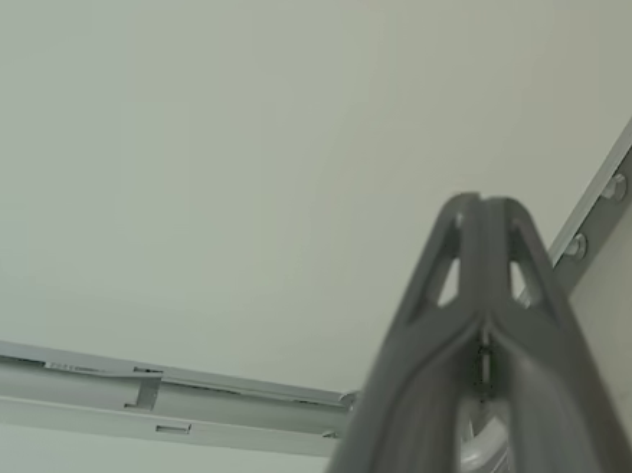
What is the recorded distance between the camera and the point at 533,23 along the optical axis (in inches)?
25.15

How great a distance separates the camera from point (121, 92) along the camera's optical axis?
690 mm

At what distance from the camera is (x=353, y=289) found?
0.865 m

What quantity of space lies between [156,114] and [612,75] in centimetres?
45.3

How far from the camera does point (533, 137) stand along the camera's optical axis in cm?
72.3

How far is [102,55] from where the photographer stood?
0.664 meters

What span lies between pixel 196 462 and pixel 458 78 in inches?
19.56

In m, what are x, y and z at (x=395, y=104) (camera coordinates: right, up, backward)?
(0.079, 0.132, -0.700)

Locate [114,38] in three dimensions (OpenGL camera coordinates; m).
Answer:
(-0.175, 0.177, -0.654)

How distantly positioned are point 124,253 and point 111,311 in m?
0.089

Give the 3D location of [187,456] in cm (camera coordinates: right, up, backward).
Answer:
(-13.1, -23.4, -82.9)

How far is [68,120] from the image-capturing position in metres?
0.707

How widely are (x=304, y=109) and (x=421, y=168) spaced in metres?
0.141

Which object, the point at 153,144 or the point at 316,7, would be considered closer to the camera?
the point at 316,7

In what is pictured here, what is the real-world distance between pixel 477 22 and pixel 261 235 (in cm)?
33.3

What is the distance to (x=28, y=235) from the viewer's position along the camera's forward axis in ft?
2.611

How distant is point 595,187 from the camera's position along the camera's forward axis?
76.8cm

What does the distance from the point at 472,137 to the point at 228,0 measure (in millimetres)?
278

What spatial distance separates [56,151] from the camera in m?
0.730

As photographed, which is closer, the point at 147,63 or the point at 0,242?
the point at 147,63
